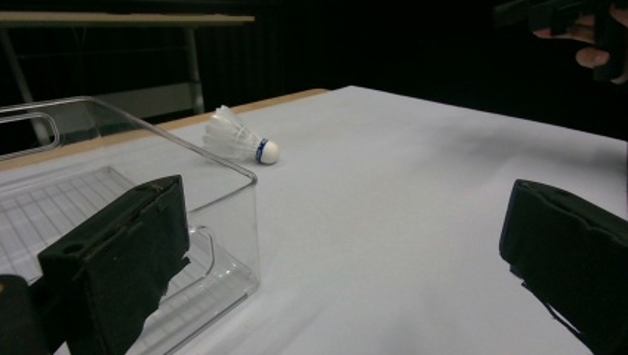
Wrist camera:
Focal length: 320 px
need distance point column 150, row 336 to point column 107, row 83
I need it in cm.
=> 210.1 centimeters
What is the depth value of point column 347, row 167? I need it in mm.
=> 365 millimeters
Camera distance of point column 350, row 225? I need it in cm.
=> 26.6 centimeters
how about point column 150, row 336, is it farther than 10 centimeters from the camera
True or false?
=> true
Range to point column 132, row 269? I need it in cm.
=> 6.9 centimeters
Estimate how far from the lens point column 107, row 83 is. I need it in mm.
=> 1827 millimeters
